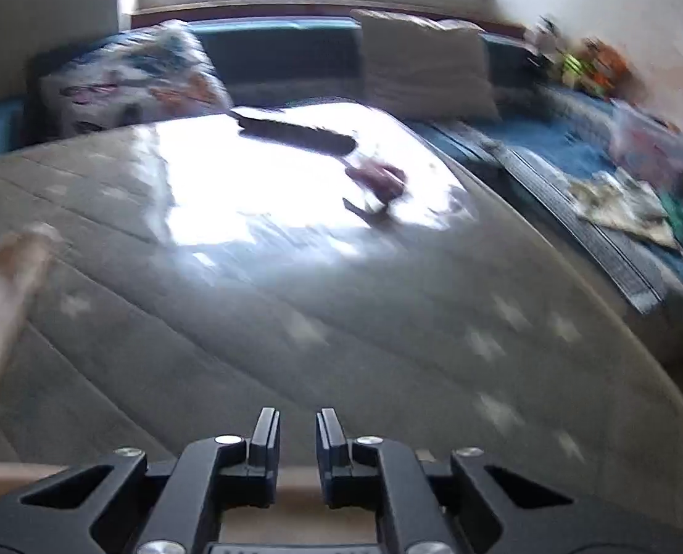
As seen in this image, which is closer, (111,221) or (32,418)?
(32,418)

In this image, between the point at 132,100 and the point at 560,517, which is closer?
the point at 560,517

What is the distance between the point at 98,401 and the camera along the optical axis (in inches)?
7.82

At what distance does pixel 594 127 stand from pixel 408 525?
2.08 m

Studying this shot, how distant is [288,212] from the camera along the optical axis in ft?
1.20

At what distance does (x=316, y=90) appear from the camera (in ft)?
6.08

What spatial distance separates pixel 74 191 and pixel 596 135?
1.95 m

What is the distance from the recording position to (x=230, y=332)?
247 millimetres

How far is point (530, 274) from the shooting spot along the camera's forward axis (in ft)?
1.04

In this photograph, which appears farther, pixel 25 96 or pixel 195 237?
pixel 25 96

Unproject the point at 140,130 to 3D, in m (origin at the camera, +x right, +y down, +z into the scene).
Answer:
(-0.259, -0.197, 0.541)

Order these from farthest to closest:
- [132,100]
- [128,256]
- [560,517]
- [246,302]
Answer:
[132,100] → [128,256] → [246,302] → [560,517]

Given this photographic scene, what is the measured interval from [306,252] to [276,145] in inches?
8.85

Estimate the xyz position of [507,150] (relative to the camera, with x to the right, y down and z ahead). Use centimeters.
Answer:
(60.4, -45.9, 153.9)

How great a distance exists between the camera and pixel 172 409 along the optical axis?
0.20 meters

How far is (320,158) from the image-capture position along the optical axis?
1.522 feet

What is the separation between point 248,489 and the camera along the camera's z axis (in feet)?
0.28

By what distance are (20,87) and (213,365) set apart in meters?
2.10

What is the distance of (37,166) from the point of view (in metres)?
0.45

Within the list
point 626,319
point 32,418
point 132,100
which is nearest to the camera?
point 32,418

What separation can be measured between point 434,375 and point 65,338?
21.0cm

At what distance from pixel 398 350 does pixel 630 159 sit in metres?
1.70

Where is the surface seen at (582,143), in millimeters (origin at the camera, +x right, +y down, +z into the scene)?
(1041, -579, 1714)
